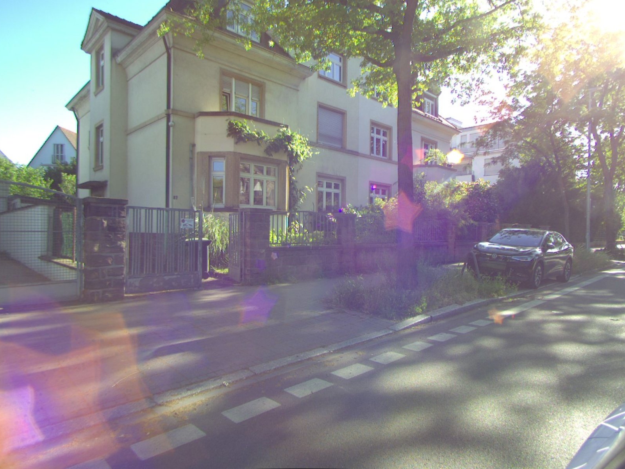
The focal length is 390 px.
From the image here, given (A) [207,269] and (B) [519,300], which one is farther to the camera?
(A) [207,269]

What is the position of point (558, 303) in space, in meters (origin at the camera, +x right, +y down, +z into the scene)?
(5.28, 1.42, 8.49)

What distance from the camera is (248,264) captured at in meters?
9.25

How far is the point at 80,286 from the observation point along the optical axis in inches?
288

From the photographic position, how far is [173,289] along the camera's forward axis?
8.36 meters

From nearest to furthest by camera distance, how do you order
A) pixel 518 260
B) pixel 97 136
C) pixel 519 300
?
pixel 519 300, pixel 518 260, pixel 97 136

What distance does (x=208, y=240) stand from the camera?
1184 centimetres

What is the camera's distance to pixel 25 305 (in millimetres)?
6392

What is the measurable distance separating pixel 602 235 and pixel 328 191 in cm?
3365

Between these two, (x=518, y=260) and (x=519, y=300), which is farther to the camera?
(x=518, y=260)

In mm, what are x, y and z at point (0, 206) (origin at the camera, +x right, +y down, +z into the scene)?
(-14350, -1214, 17445)

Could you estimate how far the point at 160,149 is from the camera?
13.6 m

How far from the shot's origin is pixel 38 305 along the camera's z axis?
636 centimetres

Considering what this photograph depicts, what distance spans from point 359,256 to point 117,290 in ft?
23.3

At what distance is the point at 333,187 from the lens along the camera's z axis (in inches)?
742

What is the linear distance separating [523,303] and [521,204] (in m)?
21.1

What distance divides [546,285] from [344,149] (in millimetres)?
10792

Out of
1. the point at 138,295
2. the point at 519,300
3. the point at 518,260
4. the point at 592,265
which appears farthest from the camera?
the point at 592,265

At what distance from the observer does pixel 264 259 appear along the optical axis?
31.1ft

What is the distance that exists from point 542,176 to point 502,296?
2201cm

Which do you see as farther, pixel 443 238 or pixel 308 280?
pixel 443 238

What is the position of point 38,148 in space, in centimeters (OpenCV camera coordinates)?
(-3738, -1130, 5175)

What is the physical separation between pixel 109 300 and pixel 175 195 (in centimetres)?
665
